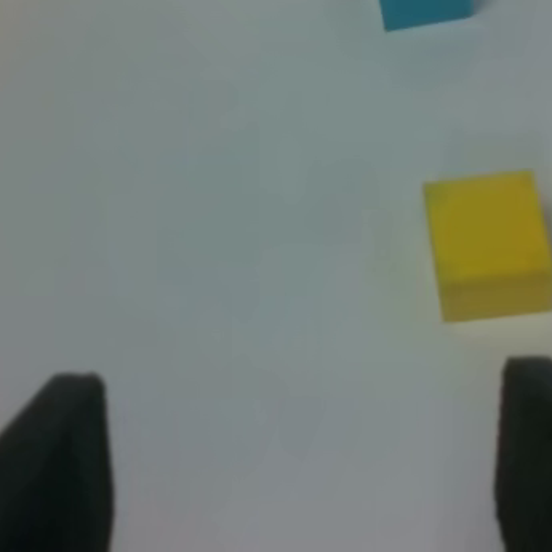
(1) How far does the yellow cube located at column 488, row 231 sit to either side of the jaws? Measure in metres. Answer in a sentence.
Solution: Compared with the fingertips, the yellow cube located at column 488, row 231 sits off to the side by 0.079 m right.
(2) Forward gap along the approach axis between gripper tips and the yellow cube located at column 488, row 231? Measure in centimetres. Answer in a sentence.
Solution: The along-axis distance from the fingertips to the yellow cube located at column 488, row 231 works out to 21.0 cm.
